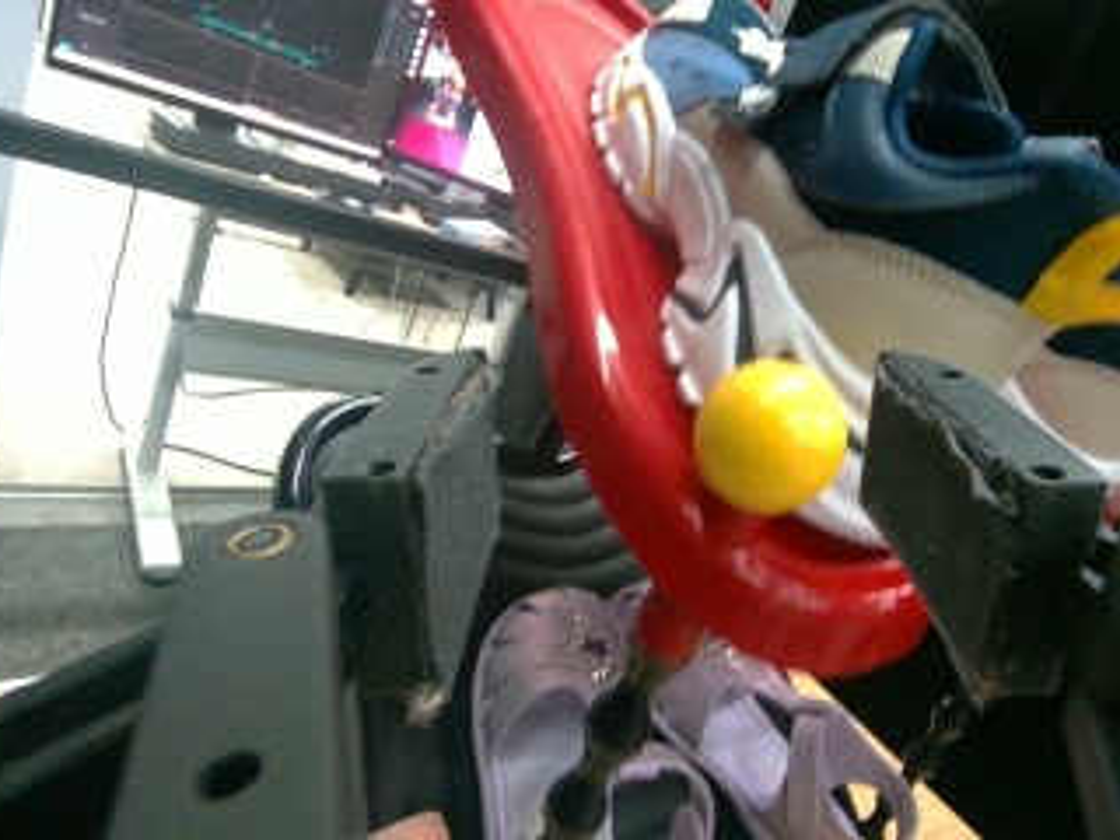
Prompt: I'd like to know the width of the yellow ball. Report lengths in cm. Leave out the unit.
Response: 3.3

Prompt: Checking: how far is the yellow ball from my camera right now in cm? Leave out the unit.
Response: 15.1

